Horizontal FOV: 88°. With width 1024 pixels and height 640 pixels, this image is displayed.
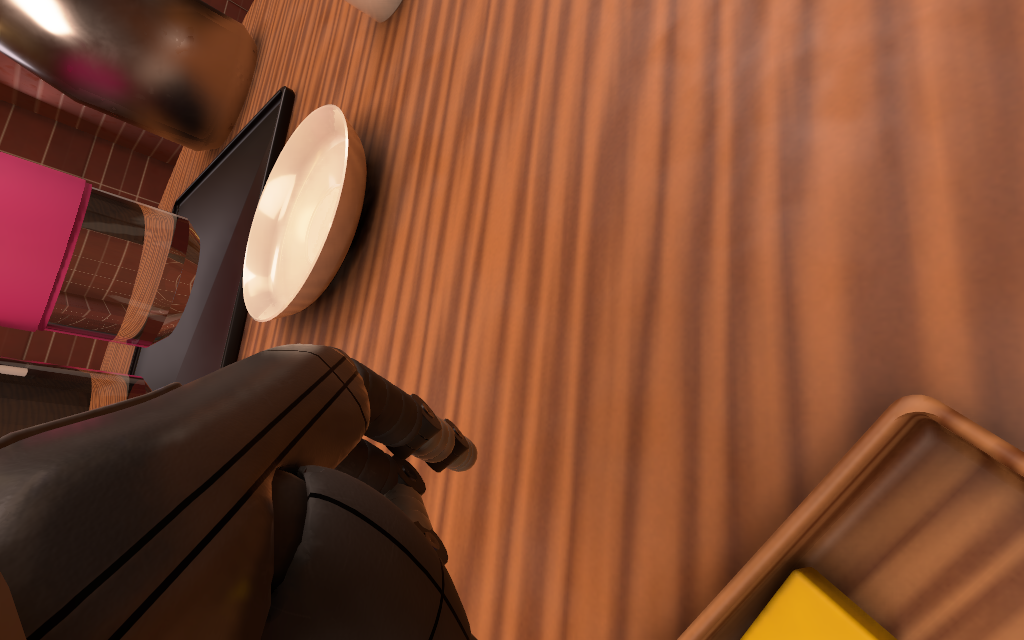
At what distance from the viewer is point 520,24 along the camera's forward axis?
0.39m

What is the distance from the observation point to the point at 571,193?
0.31m

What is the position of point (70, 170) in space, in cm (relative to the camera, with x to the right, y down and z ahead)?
(-222.5, -75.4, 268.3)

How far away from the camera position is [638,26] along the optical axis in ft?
0.99

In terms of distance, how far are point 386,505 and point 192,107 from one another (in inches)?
42.92

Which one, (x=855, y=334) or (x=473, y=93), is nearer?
(x=855, y=334)

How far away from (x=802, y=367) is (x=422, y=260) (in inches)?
11.02

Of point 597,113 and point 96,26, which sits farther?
point 96,26

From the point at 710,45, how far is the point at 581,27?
105mm

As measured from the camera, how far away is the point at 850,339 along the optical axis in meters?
0.19

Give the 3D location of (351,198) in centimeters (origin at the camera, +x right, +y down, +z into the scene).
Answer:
(-13.6, -10.3, 45.0)

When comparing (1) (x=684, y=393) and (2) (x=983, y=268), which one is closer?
(2) (x=983, y=268)

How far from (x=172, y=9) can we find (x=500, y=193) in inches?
34.66

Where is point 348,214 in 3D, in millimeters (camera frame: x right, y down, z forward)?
(-138, -89, 450)

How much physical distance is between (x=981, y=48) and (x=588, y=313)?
0.18 metres

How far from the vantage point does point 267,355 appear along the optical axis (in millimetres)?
100

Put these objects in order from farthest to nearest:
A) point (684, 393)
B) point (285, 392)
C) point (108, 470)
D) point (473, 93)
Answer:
1. point (473, 93)
2. point (684, 393)
3. point (285, 392)
4. point (108, 470)

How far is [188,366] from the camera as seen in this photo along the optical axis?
30.92 inches

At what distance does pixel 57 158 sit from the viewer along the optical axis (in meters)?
2.65

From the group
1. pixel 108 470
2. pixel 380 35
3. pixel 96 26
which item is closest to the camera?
pixel 108 470

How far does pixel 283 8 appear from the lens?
0.94 meters

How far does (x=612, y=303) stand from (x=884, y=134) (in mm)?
127

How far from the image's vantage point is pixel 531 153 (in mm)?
342
